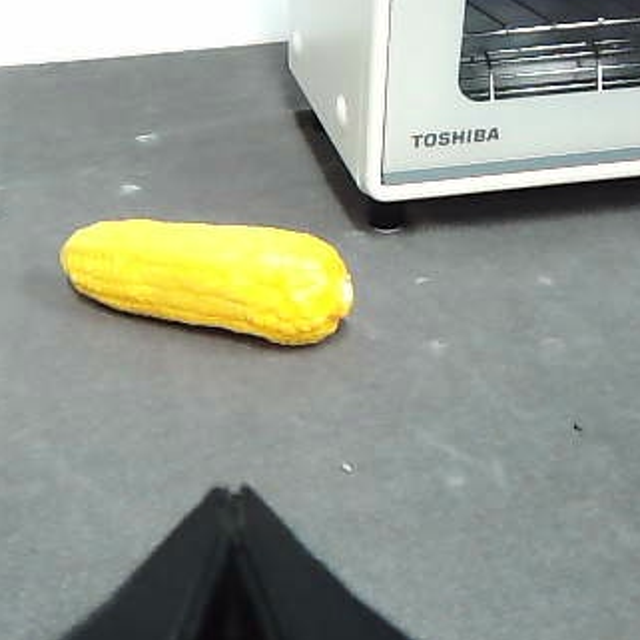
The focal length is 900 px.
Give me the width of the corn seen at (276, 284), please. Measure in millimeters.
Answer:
It measures about 41 millimeters.
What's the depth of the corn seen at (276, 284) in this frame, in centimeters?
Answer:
Its depth is about 35.1 centimeters.
